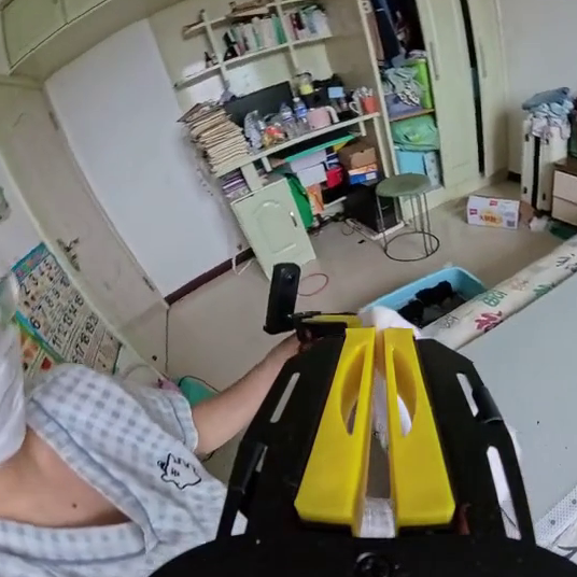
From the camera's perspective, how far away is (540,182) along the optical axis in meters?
1.64

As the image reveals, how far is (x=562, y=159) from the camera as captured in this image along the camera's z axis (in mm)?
1436

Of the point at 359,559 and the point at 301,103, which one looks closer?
the point at 359,559

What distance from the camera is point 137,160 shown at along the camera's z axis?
7.811ft

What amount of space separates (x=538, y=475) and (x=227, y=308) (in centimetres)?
233.4

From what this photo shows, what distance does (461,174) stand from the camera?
2.38 meters

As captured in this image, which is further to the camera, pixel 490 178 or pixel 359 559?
pixel 490 178

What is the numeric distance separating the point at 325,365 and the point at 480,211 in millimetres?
2417

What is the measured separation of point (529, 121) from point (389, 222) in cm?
134.4

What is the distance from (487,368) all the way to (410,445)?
75.2 centimetres

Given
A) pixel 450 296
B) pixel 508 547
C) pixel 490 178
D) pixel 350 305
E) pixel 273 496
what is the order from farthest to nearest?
1. pixel 490 178
2. pixel 350 305
3. pixel 450 296
4. pixel 273 496
5. pixel 508 547

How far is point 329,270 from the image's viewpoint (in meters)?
2.29

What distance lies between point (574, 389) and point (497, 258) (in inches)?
56.07

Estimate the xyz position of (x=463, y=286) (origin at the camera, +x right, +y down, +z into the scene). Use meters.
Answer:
(0.845, -0.031, 1.325)

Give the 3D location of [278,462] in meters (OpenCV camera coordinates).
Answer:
(-0.005, 0.041, 0.067)

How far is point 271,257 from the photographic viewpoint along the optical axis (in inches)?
94.41

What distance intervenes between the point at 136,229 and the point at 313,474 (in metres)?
2.98

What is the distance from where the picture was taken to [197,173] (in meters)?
2.56

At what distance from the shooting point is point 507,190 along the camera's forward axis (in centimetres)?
232.1

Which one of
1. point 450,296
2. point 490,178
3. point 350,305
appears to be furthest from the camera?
point 490,178

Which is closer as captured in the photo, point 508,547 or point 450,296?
point 508,547

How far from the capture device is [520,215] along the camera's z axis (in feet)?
5.92

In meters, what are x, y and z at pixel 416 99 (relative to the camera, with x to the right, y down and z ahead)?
(0.864, -1.510, 2.013)
